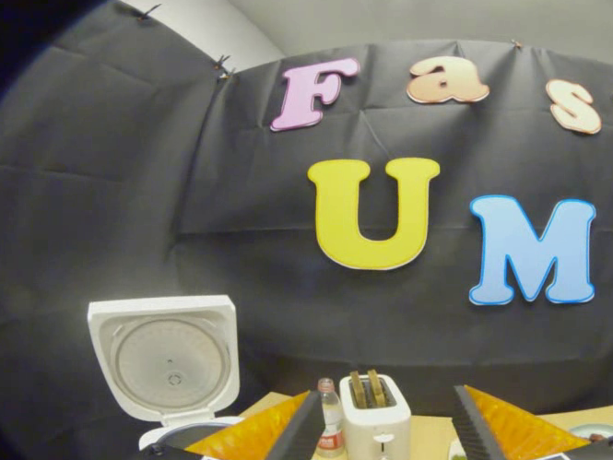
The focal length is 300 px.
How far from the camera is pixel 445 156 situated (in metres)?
0.716

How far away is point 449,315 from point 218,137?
1.030m

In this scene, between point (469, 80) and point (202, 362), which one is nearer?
point (202, 362)

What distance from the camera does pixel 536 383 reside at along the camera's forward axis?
51.0 centimetres

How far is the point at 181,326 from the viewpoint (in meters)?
0.442

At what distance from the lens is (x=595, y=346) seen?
1.457 feet

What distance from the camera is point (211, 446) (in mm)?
80

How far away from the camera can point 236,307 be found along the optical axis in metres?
0.899

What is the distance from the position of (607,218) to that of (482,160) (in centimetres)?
41.7

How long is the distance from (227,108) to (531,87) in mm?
1084

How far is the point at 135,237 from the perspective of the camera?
87.8 centimetres

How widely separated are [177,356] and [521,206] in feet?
2.841

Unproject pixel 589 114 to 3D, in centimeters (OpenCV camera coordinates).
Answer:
(81.9, -47.4, 53.1)

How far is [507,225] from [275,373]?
0.849 meters

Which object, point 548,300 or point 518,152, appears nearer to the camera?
point 548,300

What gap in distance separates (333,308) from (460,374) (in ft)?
1.357

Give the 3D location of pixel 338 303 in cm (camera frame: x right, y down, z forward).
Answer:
(8.4, 22.8, 77.7)

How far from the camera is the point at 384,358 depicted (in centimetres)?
70.5

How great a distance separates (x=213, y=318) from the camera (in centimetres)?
47.4

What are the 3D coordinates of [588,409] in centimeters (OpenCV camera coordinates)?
(79.1, 59.2, 39.2)

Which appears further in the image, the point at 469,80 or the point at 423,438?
the point at 469,80
